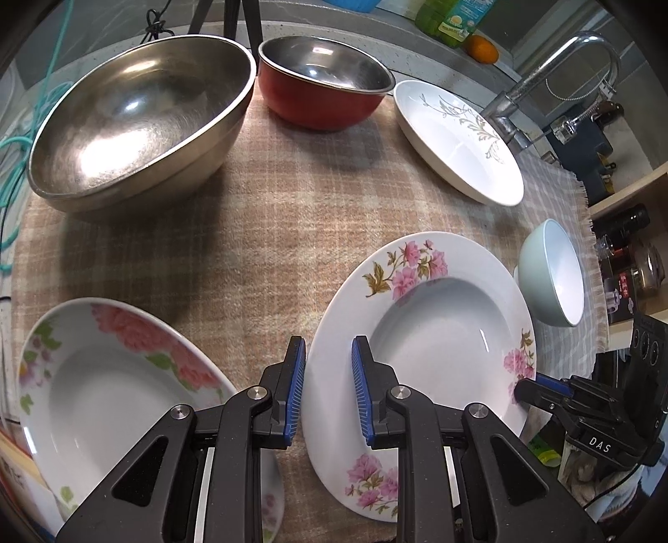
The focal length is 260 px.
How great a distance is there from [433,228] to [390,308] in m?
0.093

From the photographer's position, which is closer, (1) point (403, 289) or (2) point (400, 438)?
(2) point (400, 438)

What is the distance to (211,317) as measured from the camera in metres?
0.131

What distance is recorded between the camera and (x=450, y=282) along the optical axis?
157 mm

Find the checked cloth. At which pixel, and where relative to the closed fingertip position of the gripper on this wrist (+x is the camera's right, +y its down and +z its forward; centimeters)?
[272, 217], offset (-3.6, -7.2, 2.4)

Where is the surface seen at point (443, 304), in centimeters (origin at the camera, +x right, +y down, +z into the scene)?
(7.7, 1.8, 16.2)

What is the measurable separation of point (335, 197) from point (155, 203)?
0.378 feet

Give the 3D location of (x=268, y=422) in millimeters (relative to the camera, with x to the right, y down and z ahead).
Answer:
(-19, 46, 70)

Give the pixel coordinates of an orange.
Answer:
(482,49)

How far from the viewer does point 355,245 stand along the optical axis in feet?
0.551

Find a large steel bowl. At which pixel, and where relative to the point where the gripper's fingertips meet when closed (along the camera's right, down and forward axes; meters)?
(141, 117), offset (-0.128, -0.144, -0.018)

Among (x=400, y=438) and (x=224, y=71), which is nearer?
(x=400, y=438)

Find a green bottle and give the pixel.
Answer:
[451, 16]

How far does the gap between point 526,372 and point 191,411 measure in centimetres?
23.3

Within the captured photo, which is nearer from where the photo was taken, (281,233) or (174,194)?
(174,194)

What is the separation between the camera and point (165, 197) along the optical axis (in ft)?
0.325

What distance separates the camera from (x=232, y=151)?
0.159m

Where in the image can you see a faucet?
(541, 72)

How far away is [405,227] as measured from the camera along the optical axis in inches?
7.25

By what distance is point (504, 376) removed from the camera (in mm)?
162

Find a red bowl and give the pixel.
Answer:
(321, 79)

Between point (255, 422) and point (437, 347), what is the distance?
131mm

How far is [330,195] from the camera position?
0.561 ft
